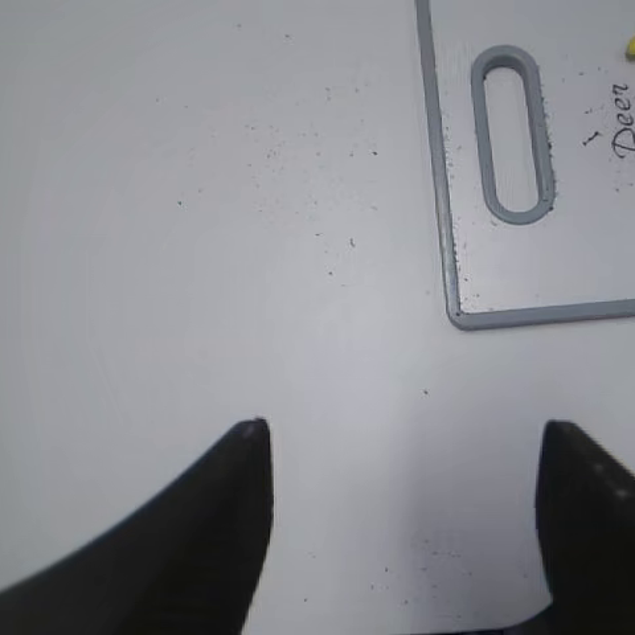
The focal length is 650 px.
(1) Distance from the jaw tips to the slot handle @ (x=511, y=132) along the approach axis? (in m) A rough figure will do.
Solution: 0.29
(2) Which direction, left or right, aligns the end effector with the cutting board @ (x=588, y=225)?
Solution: right
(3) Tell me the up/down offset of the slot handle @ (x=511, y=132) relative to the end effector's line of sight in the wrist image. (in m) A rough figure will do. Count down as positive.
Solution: -0.03
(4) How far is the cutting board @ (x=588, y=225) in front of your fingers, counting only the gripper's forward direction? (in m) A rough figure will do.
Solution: 0.26
